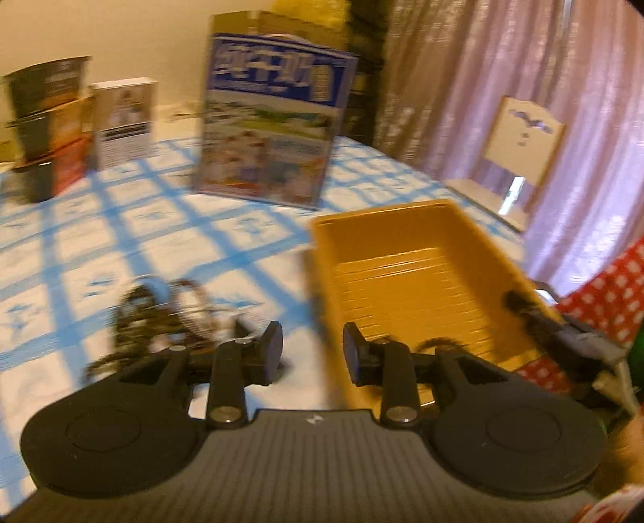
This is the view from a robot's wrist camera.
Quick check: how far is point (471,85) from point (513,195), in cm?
65.9 centimeters
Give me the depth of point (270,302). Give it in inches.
13.0 inches
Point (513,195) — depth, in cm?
133.5 centimeters
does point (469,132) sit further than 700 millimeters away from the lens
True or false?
true
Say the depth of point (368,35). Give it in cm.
145.4 centimeters
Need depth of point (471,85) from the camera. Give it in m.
1.309 meters
